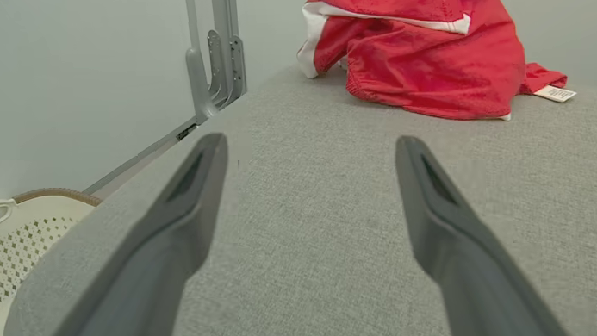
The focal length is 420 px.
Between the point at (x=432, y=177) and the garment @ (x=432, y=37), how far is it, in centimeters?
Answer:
Best guess: 32.9cm.
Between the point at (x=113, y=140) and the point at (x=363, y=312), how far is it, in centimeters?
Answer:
Best guess: 69.4cm.
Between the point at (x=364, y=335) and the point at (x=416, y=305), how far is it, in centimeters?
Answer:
Best guess: 3.4cm.
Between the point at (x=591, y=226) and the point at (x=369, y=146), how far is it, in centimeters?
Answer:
Best guess: 16.5cm.
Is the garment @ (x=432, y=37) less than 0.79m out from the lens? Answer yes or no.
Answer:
yes
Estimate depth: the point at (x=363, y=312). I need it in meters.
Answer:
Roughly 0.244m from the viewpoint.
